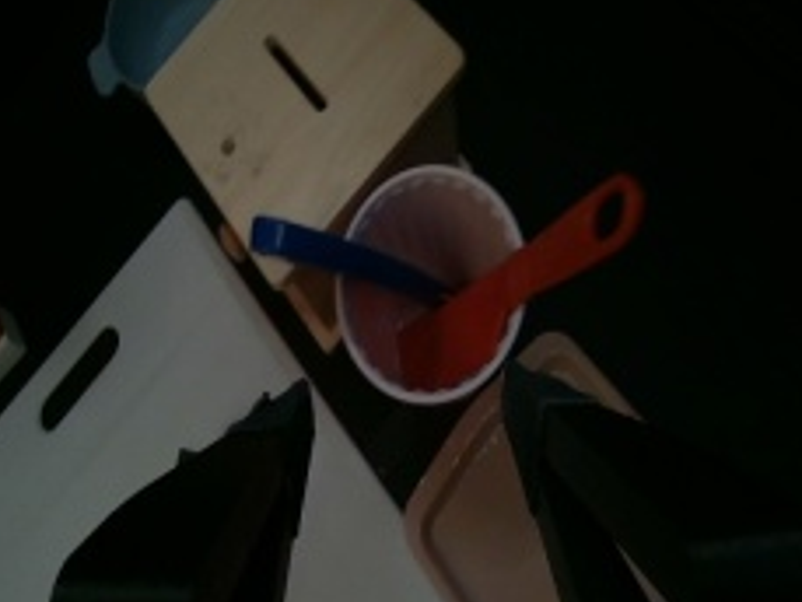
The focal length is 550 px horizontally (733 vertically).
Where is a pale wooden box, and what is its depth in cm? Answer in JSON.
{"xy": [313, 78], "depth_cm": 32.8}
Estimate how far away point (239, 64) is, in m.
0.342
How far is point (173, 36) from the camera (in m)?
0.489
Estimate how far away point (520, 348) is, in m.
0.377
